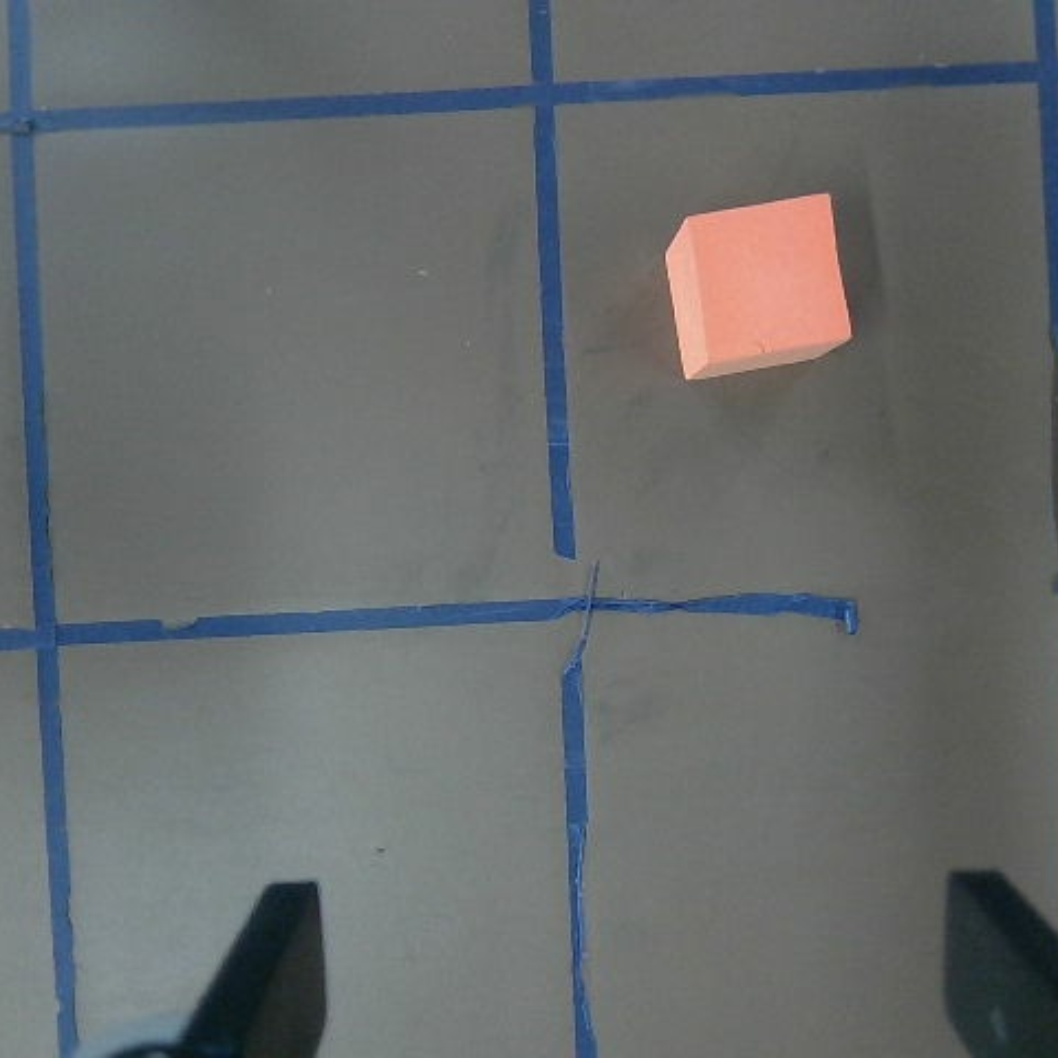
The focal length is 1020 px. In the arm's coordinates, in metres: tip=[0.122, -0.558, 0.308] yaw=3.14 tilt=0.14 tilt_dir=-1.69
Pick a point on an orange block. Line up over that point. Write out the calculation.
Orange block: at (754, 270)
Where the gripper would land: (573, 683)
Offset right in the picture ≈ 0.076 m
Offset up in the picture ≈ 0.171 m
Picture right, in the arm's axes = (cos(yaw), sin(yaw)) = (cos(3.14), sin(3.14)) = (-1.000, 0.002)
Picture up, in the arm's axes = (-sin(yaw), cos(yaw)) = (-0.002, -1.000)
Move = offset right × picture right + offset up × picture up = 0.076 × (-1.000, 0.002) + 0.171 × (-0.002, -1.000) = (-0.076, -0.171) m
Goal = tip + move = (0.122, -0.558) + (-0.076, -0.171) = (0.046, -0.729) m
Length of the move = √((-0.076)² + (-0.171)²) = 0.187 m
Lined up already (within 0.02 m)? 0.187 ≥ 0.02, so no
